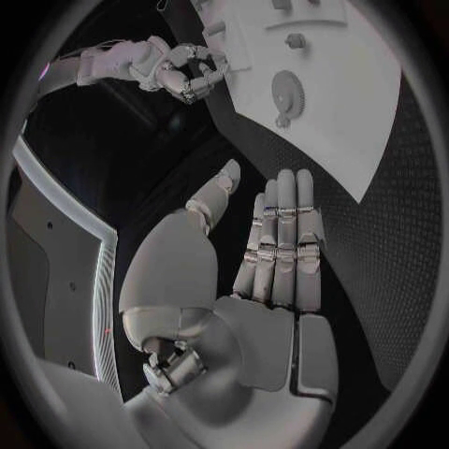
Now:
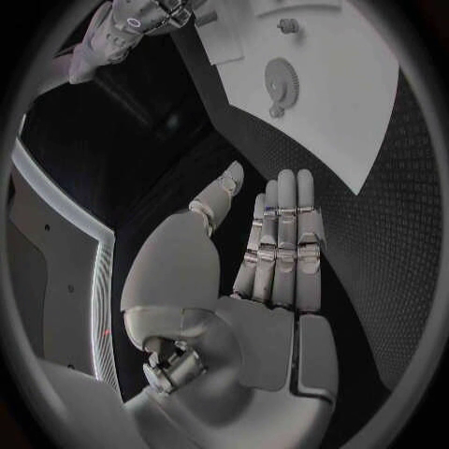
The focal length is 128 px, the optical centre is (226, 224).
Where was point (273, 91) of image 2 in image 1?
[280, 102]
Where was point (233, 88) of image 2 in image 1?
[239, 95]
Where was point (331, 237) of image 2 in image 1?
[331, 238]
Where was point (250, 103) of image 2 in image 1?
[256, 110]
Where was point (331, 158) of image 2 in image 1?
[332, 168]
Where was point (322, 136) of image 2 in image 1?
[324, 147]
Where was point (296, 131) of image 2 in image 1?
[301, 141]
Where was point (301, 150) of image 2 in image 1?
[305, 158]
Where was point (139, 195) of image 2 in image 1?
[142, 195]
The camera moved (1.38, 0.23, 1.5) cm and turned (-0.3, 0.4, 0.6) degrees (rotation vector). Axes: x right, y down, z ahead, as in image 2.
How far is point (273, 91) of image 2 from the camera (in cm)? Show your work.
Same point in image 1: (280, 102)
Lens distortion: too large to triangulate
Estimated depth ≈ 13.7 cm
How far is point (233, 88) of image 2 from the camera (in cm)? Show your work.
Same point in image 1: (239, 95)
Lens distortion: small
Without the rotation = (239, 95) rotated by (0.3, -0.4, -0.6) degrees = (237, 94)
Disparity in y = 94 − 88 = 6 px, too small to triangulate
Estimated depth ≈ 26.6 cm
